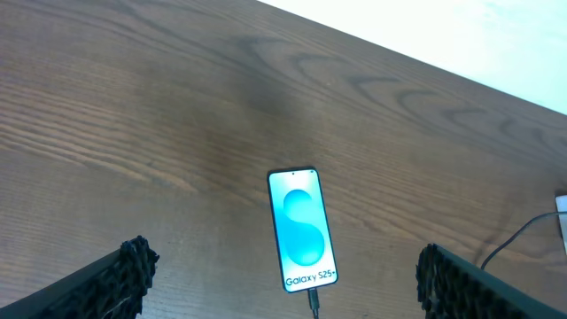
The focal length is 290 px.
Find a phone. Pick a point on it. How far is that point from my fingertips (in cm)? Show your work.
Where the fingertips would meet: at (283, 261), depth: about 9.5 cm
Phone: at (307, 265), depth: about 37.6 cm
Ahead = object depth - fingertip depth = 37.6 - 9.5 = 28.1 cm
Right of the fingertips: about 3.0 cm
Down from the fingertips: about 10.4 cm
Total distance = sqrt(ahead^2 + right^2 + down^2) = sqrt(28.1^2 + 3.0^2 + 10.4^2) = 30.1 cm
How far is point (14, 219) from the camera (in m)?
0.312
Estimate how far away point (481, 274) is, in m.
0.072
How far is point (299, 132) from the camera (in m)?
0.441
